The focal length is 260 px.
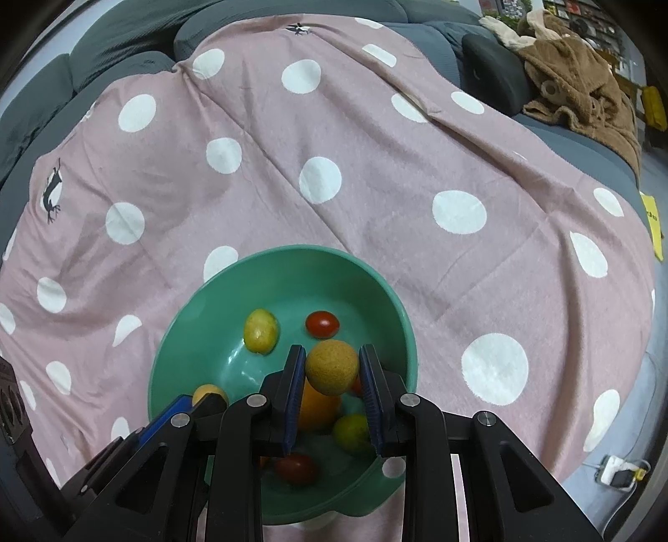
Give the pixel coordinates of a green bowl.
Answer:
(375, 274)

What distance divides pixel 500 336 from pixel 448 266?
9.2 centimetres

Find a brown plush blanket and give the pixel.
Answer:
(585, 84)

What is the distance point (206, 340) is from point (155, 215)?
23.7 centimetres

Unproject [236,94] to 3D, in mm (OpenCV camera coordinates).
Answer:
(-153, -308, 306)

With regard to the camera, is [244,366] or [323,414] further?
[244,366]

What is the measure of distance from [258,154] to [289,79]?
136 mm

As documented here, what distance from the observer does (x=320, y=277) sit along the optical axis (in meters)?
0.217

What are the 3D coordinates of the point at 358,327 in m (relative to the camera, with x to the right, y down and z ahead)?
(0.022, 0.036, 0.218)

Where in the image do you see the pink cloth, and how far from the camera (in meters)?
(375, 146), 0.308 meters

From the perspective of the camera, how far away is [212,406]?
127 mm

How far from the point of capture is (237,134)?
0.346m

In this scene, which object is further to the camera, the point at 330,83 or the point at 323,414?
the point at 330,83

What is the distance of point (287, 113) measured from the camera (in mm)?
321

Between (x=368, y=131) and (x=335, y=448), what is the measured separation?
14.41 inches

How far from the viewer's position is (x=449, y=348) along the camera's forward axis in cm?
20.7

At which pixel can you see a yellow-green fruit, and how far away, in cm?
[260,331], 22.6 cm

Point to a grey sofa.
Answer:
[125, 50]

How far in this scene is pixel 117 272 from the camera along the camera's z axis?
29.8 centimetres

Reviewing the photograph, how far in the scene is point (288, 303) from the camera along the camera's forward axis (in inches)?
9.62

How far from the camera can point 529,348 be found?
175 mm

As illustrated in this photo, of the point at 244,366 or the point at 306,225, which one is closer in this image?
the point at 244,366

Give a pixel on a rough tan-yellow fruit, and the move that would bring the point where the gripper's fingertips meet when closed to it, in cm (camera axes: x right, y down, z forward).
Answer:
(331, 367), offset (-0.2, -0.1, -2.1)
